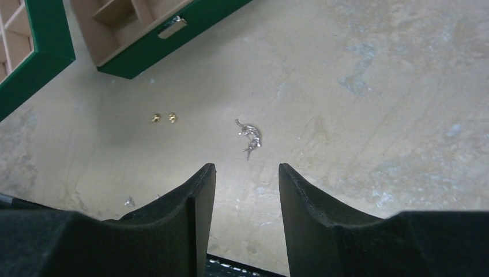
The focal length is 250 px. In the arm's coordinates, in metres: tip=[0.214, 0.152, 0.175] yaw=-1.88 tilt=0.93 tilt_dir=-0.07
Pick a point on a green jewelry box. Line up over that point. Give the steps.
Green jewelry box: pixel (36, 44)
Where the gripper would land: (289, 154)
Offset right in the image ≈ -0.137 m
Offset up in the image ≈ 0.081 m
Image right, in the arm's axes = (cos(yaw), sin(yaw)) = (cos(-1.88), sin(-1.88)) = (-0.304, -0.953)
Image up, in the arm's axes = (-sin(yaw), cos(yaw)) = (0.953, -0.304)
Move = offset right × image right + offset up × image up = -0.137 × (-0.304, -0.953) + 0.081 × (0.953, -0.304) = (0.119, 0.106) m
Target = tip + move = (0.214, 0.152) + (0.119, 0.106) = (0.333, 0.258) m
Distance to move = √(0.119² + 0.106²) = 0.159 m
Lined up before moving (within 0.02 m)? 0.159 ≥ 0.02, so no
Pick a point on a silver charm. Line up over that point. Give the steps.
Silver charm: pixel (250, 131)
Where the gripper would land: (289, 154)
Offset right in the image ≈ -0.048 m
Offset up in the image ≈ 0.030 m
Image right, in the arm's axes = (cos(yaw), sin(yaw)) = (cos(-1.88), sin(-1.88)) = (-0.304, -0.953)
Image up, in the arm's axes = (-sin(yaw), cos(yaw)) = (0.953, -0.304)
Move = offset right × image right + offset up × image up = -0.048 × (-0.304, -0.953) + 0.030 × (0.953, -0.304) = (0.043, 0.037) m
Target = tip + move = (0.214, 0.152) + (0.043, 0.037) = (0.257, 0.189) m
Distance to move = √(0.043² + 0.037²) = 0.057 m
Lined up before moving (within 0.02 m)? 0.057 ≥ 0.02, so no
